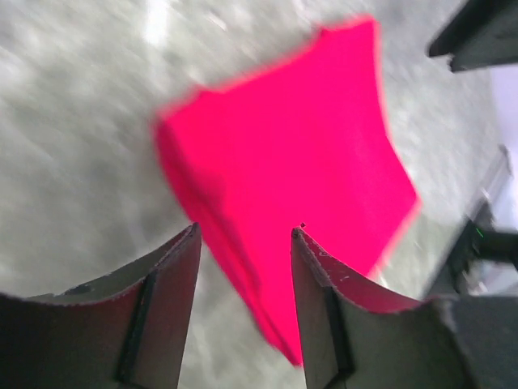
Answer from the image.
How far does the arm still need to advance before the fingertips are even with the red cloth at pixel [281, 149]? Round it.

Around 10 cm

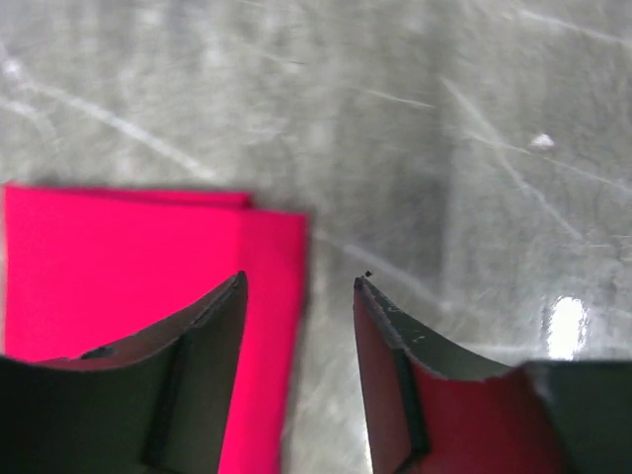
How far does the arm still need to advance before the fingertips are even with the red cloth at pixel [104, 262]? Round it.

Around 6 cm

